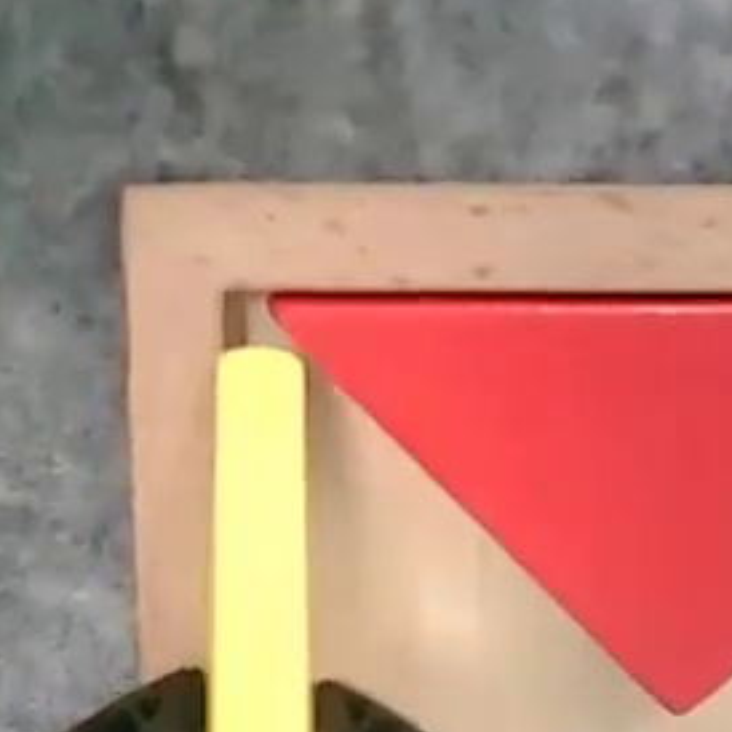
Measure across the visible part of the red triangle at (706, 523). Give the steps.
True size ≈ 4.7 cm
Endpoints: (706, 696), (708, 298)
Size in pixels = √((708 - 706)² + (696 - 298)²) = 398 px
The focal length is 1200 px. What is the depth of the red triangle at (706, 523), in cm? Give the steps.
Depth = focal length × true size / size in pixels = 1200 × 4.7 / 398 = 14.2 cm
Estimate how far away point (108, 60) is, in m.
0.120
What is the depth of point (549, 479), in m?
0.133
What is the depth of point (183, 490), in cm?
12.9
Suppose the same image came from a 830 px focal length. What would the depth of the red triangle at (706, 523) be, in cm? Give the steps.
Depth = focal length × true size / size in pixels = 830 × 4.7 / 398 = 9.8 cm
